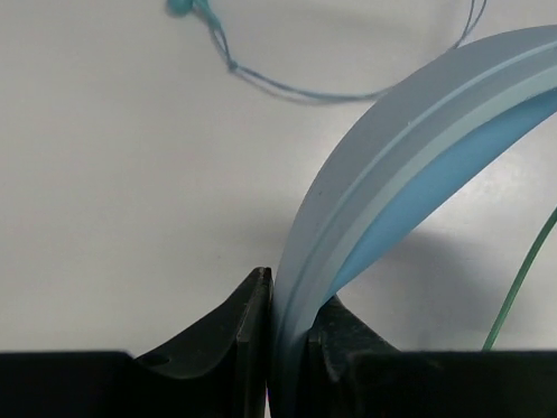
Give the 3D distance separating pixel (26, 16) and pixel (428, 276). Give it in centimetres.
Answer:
It comes to 31 centimetres.
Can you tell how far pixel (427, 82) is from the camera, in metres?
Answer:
Its depth is about 0.10 metres.
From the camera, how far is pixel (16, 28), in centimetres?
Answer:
The camera is 29 centimetres from pixel (16, 28).
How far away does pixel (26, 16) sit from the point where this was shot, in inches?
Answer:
12 inches from the camera.
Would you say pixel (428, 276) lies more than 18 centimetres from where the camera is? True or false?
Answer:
true
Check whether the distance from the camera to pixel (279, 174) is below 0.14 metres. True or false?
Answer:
false
